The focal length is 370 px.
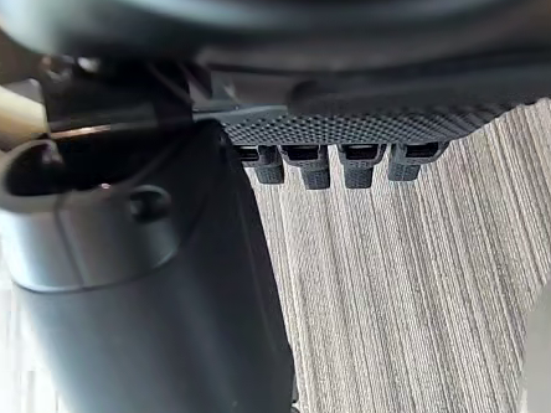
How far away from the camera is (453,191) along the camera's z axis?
575mm

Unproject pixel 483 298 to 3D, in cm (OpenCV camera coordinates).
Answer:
(31.0, 13.6, 51.6)

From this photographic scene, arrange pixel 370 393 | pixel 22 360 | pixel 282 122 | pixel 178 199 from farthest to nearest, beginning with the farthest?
pixel 22 360
pixel 370 393
pixel 282 122
pixel 178 199

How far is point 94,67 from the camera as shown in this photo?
2.16 inches

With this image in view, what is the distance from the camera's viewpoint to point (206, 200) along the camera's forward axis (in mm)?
58

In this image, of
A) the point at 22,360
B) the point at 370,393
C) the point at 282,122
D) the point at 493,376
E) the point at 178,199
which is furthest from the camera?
the point at 22,360

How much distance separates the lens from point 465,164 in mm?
575

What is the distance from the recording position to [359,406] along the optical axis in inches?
22.56

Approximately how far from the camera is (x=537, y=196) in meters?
0.510

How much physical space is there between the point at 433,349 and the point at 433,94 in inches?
22.63

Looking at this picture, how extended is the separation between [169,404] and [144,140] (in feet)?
0.129

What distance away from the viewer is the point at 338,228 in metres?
0.667

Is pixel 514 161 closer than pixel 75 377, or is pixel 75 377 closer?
pixel 75 377

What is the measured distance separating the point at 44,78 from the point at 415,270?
59.5 centimetres

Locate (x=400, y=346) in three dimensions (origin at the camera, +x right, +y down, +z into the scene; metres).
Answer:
(0.200, 0.225, 0.563)

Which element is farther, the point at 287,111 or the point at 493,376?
the point at 493,376

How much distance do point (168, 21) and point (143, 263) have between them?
30 millimetres

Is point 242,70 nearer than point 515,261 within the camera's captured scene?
Yes

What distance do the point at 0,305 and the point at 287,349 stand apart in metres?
1.402

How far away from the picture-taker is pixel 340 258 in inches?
25.64

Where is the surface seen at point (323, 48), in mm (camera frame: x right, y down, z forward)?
(7, -21, 52)

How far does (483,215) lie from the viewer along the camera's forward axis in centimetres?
54.3

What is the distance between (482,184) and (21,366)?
4.040ft
